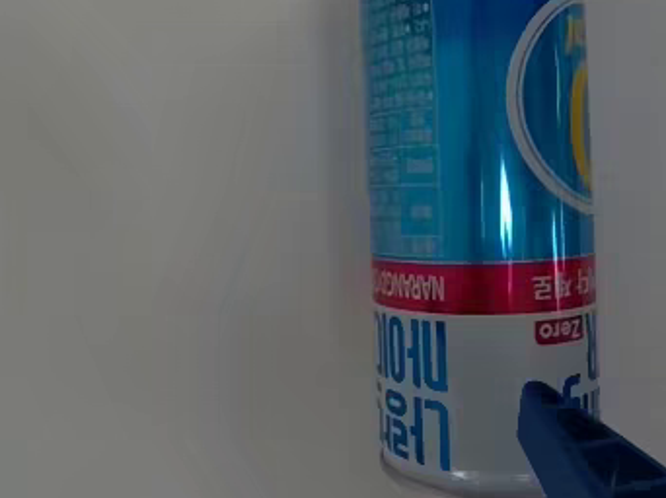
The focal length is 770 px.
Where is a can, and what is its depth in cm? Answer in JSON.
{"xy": [480, 211], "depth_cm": 16.5}
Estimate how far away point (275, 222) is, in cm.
21.6
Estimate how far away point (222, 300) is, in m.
0.217
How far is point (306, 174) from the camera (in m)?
0.216
